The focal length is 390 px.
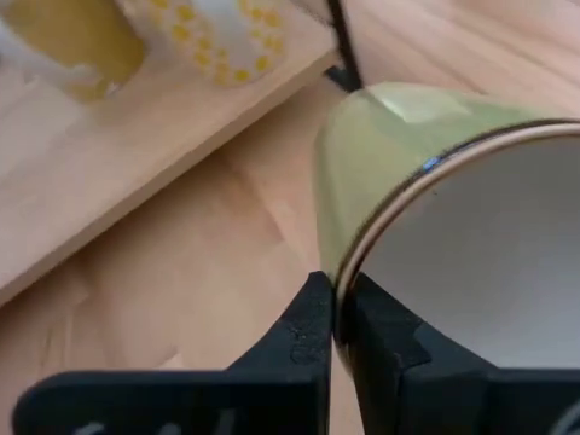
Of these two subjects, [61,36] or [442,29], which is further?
[442,29]

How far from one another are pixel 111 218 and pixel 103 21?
140 mm

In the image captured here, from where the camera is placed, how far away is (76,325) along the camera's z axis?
27.4 centimetres

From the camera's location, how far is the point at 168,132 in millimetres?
275

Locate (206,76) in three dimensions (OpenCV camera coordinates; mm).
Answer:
(-57, -95, 269)

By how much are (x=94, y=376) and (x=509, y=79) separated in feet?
0.991

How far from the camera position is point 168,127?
0.278 meters

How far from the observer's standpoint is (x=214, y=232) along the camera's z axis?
276 millimetres

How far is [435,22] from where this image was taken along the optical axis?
310 mm

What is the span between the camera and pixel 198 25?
22.9cm

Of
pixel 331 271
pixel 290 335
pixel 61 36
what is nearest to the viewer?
pixel 290 335

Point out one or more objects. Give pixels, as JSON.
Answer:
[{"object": "pale green mug", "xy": [500, 230]}]

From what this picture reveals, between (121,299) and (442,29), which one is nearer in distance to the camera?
(121,299)

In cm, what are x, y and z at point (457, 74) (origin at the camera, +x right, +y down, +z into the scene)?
(12.1, -10.3, 27.9)

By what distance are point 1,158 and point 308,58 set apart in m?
0.259

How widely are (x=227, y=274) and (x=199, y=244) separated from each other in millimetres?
34

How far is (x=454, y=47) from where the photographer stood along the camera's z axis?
0.291 metres

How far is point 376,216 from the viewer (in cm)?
9.2
